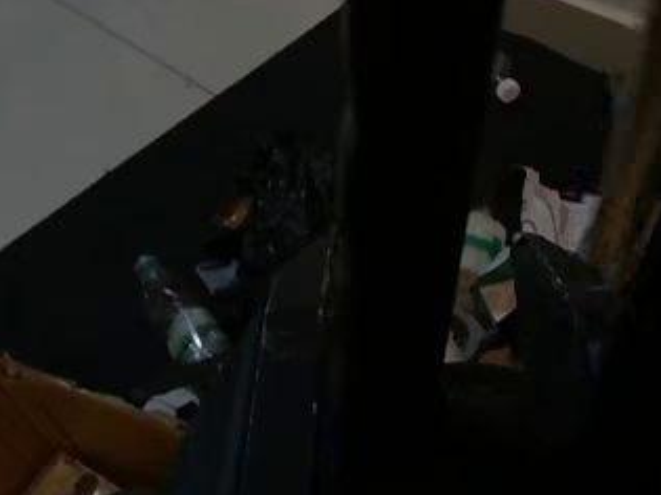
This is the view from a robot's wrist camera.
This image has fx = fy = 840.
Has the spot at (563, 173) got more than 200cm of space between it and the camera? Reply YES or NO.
NO.
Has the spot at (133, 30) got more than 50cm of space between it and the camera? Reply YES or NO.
YES.
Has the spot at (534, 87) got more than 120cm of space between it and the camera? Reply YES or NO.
NO.
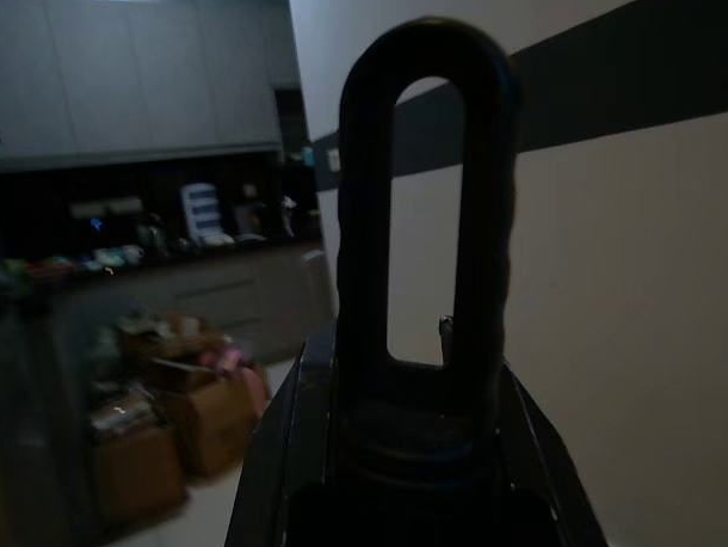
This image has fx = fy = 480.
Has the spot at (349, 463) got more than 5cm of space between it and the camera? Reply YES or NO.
YES.
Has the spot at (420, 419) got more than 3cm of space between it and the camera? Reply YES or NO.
YES.
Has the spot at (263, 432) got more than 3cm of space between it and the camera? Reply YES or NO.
YES.
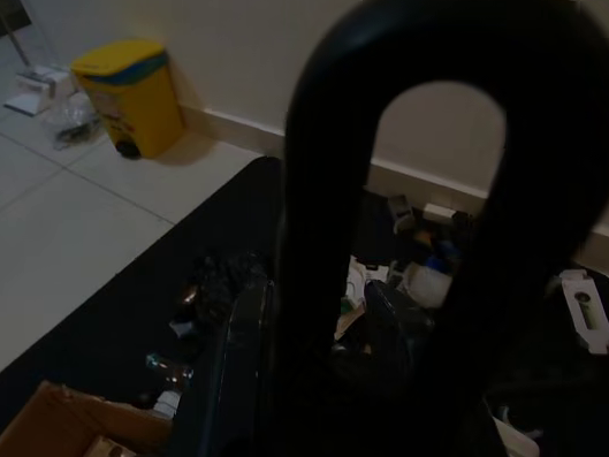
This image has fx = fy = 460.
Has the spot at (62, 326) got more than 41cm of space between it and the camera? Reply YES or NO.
YES.
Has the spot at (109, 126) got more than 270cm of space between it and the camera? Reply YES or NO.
NO.
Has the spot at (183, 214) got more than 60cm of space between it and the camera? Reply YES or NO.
YES.
